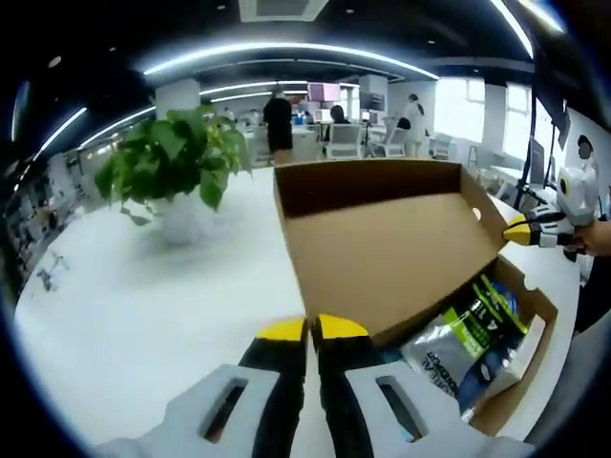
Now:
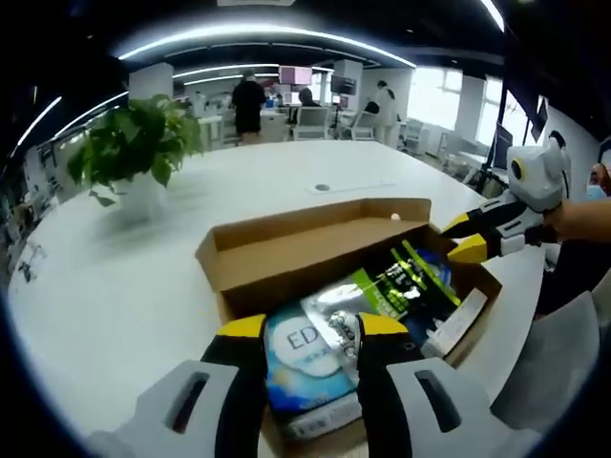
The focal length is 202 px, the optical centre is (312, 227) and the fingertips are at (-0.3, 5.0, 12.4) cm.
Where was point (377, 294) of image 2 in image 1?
[465, 331]
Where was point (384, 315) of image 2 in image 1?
[470, 350]
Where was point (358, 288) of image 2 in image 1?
[448, 327]
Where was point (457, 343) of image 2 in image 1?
[527, 369]
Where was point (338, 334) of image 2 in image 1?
[434, 376]
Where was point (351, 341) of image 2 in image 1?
[445, 379]
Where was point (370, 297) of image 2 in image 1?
[459, 335]
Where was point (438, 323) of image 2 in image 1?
[512, 353]
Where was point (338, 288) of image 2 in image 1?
[431, 328]
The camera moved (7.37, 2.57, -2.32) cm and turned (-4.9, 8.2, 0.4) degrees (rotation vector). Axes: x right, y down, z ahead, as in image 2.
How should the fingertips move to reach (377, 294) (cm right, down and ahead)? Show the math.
Match in image 1: (465, 331)
Lens distortion: too large to triangulate
Depth ~ 20.7 cm
Right of the camera ~ 7.2 cm
Down from the camera ~ 7.4 cm
From the fingertips = (right, down, depth) - fingertips = (7.2, 7.4, 20.7) - (-0.3, 5.0, 12.4) = (7.5, 2.4, 8.3) cm
Between the fingers? no
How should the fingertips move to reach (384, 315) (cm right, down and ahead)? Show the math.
Match in image 1: (470, 350)
Lens distortion: too large to triangulate
Depth ~ 19.0 cm
Right of the camera ~ 7.6 cm
Down from the camera ~ 9.4 cm
From the fingertips = (right, down, depth) - fingertips = (7.6, 9.4, 19.0) - (-0.3, 5.0, 12.4) = (7.9, 4.4, 6.6) cm
Between the fingers? no
